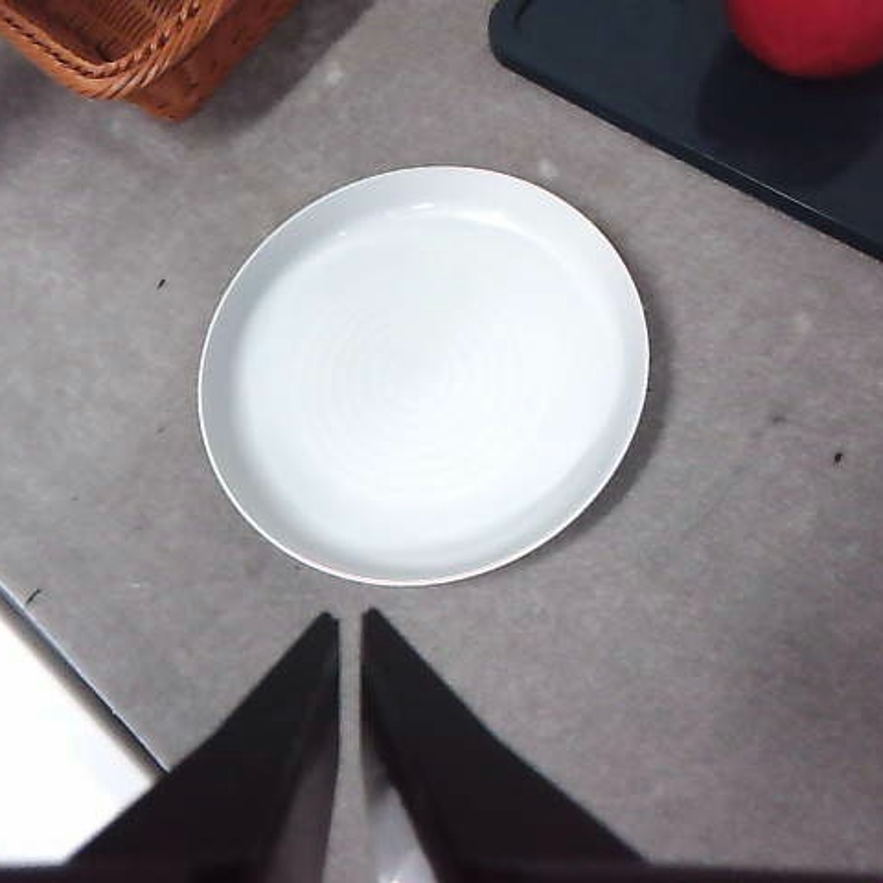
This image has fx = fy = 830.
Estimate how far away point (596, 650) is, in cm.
30.5
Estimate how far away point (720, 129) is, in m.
0.35
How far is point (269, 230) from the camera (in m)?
0.40
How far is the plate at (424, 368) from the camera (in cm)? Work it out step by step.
Actual span ≈ 18.7 cm
Edges: (199, 377), (648, 377)
Apparent span = 648 − 199 = 449 px
Depth = focal length × actual span / apparent span = 830 × 18.7 / 449 = 34.6 cm
